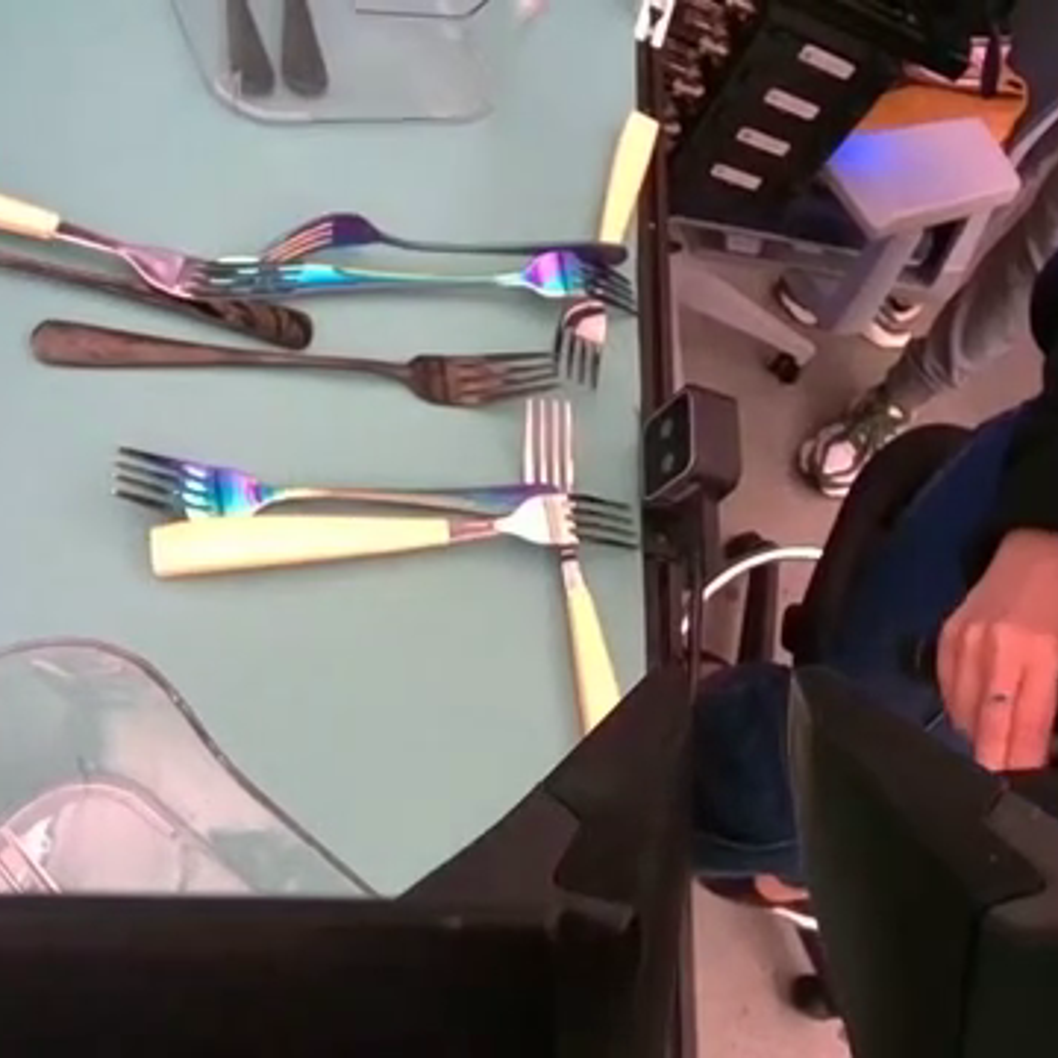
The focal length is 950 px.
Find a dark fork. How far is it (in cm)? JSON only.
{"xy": [451, 380], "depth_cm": 42.7}
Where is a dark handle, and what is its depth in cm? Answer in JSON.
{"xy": [301, 54], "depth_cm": 46.6}
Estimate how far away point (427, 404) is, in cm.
42.1
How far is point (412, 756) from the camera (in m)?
0.359
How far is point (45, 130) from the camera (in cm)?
39.2
